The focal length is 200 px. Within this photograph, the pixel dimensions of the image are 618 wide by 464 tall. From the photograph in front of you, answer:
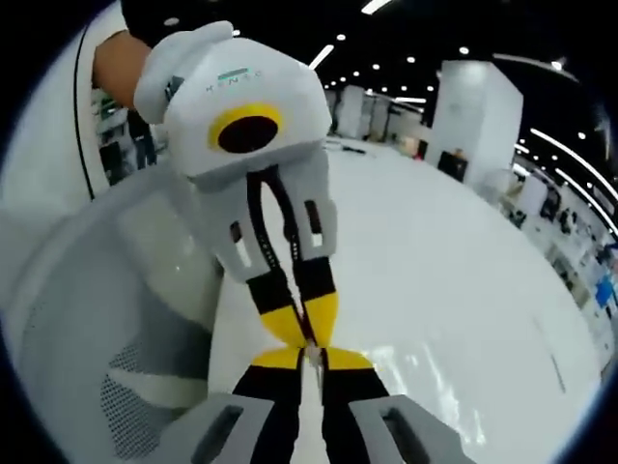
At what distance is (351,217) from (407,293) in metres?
0.23

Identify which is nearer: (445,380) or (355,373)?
(355,373)

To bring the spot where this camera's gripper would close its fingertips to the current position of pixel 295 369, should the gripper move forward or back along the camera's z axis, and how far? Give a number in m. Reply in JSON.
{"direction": "back", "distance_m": 0.047}

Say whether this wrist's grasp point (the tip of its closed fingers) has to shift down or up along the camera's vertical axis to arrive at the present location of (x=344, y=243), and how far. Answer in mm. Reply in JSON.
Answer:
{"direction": "up", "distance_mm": 60}

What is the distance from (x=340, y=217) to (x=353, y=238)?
8.6cm

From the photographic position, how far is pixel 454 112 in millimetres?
1733

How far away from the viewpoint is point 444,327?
0.23m

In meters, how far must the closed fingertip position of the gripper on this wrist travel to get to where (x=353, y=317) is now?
0.13

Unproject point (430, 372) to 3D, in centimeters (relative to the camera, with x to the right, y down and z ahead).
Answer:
(14.0, 14.8, 17.4)

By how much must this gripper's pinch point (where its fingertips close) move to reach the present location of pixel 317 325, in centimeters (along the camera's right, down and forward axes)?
(-0.6, -0.3, 0.0)

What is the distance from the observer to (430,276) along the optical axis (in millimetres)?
312

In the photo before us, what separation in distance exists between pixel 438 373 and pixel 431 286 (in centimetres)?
15.6

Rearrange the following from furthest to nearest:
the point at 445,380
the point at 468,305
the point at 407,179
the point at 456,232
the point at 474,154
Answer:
1. the point at 474,154
2. the point at 407,179
3. the point at 456,232
4. the point at 468,305
5. the point at 445,380

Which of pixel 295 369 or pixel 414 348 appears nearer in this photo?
pixel 295 369

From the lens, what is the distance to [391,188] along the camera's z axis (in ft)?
2.30

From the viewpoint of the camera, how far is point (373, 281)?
29.5cm

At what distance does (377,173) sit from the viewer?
2.820 feet

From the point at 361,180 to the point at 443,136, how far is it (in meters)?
2.42

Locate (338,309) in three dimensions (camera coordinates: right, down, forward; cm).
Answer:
(3.6, 8.1, 24.9)

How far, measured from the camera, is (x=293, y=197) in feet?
0.34

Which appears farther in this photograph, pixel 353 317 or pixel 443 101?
pixel 443 101

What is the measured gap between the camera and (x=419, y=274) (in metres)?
0.32

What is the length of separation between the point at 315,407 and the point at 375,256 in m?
0.26

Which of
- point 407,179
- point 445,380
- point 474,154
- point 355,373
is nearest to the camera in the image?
point 355,373

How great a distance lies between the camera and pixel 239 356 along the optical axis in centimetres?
18.3

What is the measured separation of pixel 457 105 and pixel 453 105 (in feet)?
0.20

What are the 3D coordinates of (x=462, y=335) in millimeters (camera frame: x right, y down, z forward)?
(217, 129, 211)
